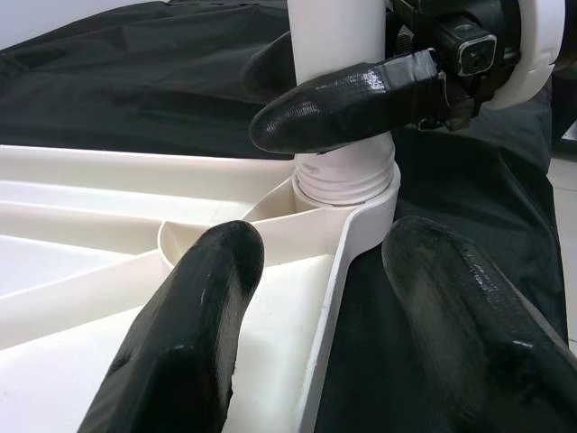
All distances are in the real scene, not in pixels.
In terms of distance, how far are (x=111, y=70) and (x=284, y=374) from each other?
0.384 meters

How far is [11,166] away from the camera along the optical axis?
0.252 m

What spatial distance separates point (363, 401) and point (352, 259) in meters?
0.069

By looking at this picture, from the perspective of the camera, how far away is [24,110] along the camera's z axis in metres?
0.339

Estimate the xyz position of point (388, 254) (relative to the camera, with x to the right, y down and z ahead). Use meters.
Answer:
(0.025, 0.011, 0.098)

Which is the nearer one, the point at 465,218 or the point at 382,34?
the point at 382,34

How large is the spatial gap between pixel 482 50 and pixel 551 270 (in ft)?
0.379

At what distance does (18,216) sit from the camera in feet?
0.700

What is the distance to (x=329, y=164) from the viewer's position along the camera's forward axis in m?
0.167

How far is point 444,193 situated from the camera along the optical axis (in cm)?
21.5

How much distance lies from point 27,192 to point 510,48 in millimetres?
282

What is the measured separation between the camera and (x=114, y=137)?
0.935 feet

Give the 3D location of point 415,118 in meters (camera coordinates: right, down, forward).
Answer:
(0.044, -0.035, 0.132)

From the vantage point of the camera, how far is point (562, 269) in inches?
7.01

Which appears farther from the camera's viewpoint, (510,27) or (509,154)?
(509,154)

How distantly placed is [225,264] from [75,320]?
13.5 centimetres

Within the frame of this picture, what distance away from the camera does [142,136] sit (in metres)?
0.282

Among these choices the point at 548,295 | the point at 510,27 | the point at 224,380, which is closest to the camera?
the point at 224,380

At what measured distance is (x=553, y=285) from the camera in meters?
0.168

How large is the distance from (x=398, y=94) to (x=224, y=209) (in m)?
0.121

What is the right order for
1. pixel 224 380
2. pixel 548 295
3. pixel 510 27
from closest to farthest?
1. pixel 224 380
2. pixel 510 27
3. pixel 548 295

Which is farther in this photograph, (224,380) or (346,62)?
(346,62)

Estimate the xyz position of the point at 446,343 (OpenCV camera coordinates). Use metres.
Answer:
(0.028, 0.023, 0.067)
